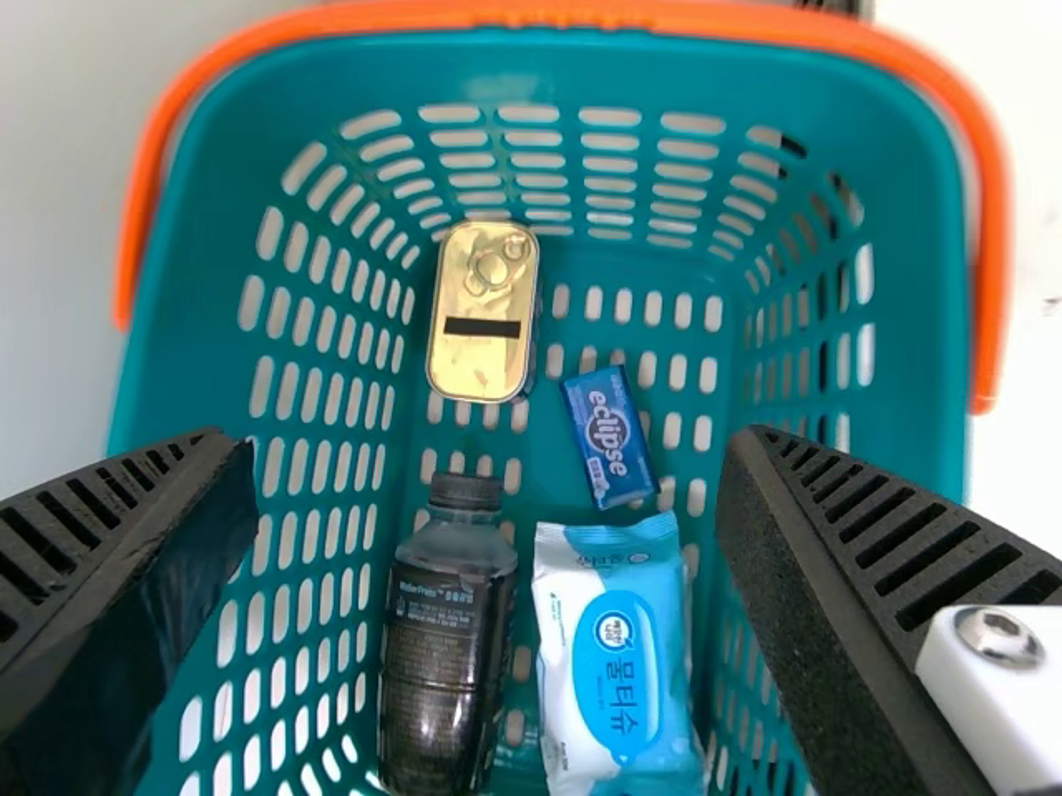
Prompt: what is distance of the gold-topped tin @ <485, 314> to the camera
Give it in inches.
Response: 13.9 in

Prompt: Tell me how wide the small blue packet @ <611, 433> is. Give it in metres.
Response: 0.035 m

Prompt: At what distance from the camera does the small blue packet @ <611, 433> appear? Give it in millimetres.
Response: 363 mm

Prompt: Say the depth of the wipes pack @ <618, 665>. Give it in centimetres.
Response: 32.1 cm

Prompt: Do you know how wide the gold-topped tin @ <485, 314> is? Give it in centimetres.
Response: 5.6 cm

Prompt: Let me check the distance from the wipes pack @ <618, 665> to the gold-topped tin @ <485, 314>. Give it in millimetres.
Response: 194 mm

